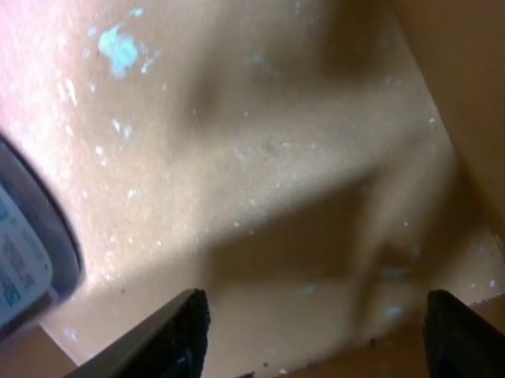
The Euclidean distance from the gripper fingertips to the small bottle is 10.1 cm.
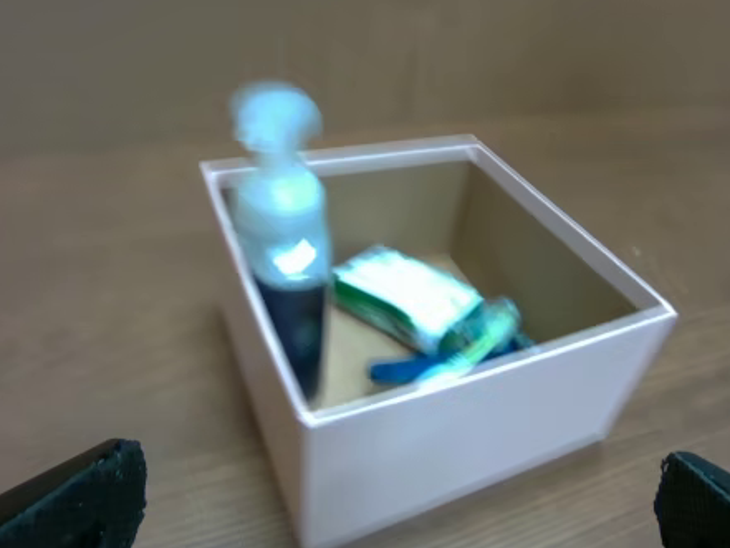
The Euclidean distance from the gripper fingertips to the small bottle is 16.9 cm.
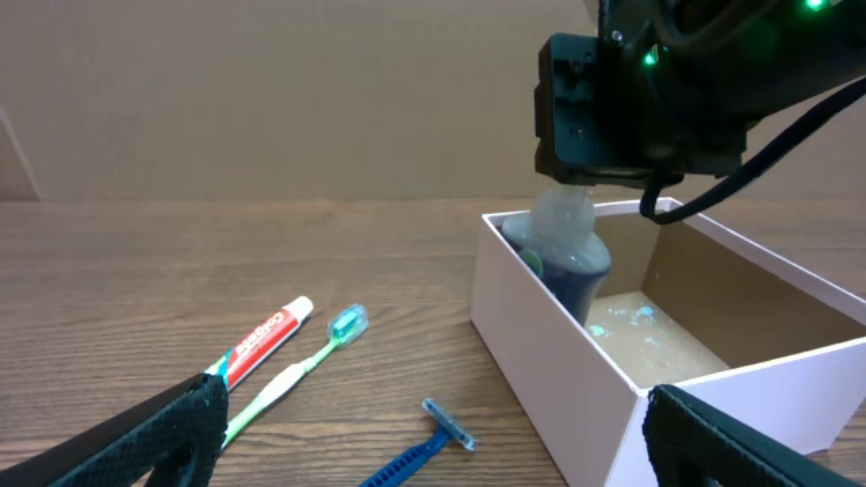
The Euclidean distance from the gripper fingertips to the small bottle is 20.8 cm.
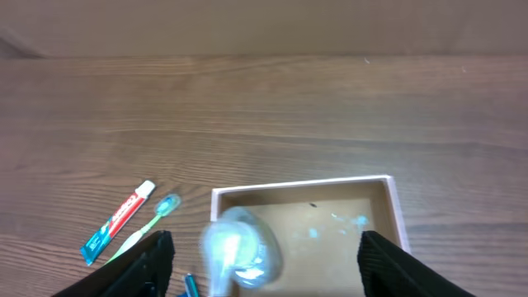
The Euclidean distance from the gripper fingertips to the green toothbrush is 33.0 cm.
